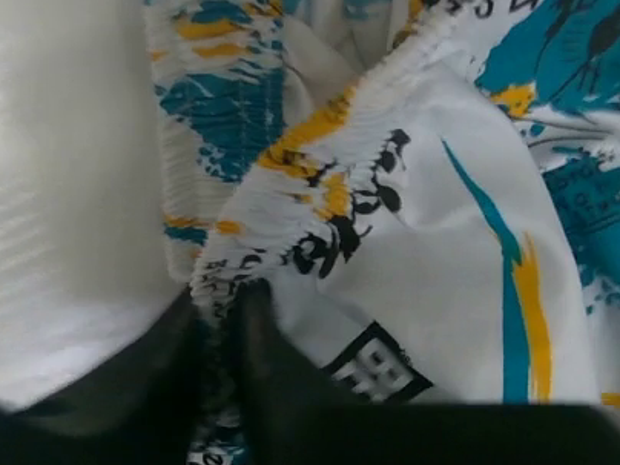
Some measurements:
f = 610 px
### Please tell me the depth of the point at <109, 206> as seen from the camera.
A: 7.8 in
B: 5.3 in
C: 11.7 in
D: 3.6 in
B

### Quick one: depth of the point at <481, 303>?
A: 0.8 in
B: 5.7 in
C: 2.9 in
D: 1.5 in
B

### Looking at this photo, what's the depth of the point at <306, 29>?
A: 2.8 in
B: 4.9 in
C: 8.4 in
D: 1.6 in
B

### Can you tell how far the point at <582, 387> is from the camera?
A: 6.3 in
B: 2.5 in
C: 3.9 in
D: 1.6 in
A

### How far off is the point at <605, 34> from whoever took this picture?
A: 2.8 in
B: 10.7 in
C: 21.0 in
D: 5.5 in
D

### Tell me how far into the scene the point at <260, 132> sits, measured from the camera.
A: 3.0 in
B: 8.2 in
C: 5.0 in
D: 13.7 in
C

